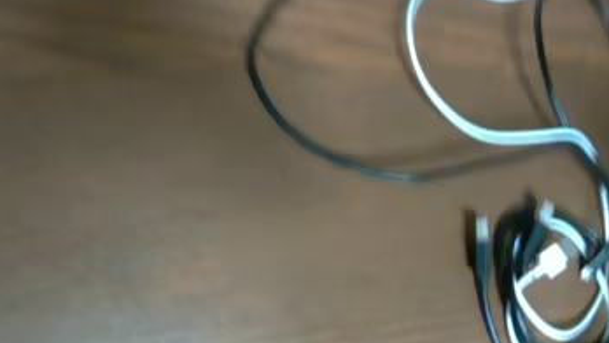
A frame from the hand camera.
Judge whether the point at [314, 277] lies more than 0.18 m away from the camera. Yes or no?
yes
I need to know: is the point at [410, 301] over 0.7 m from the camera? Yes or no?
no
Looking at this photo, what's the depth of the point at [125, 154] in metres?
0.270 m
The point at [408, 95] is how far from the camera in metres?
0.339 m
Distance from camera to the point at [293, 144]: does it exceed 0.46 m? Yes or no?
no
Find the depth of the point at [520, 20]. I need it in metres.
0.388 m
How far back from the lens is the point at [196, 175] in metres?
0.281 m
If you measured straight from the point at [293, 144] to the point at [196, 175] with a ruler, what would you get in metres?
0.054 m
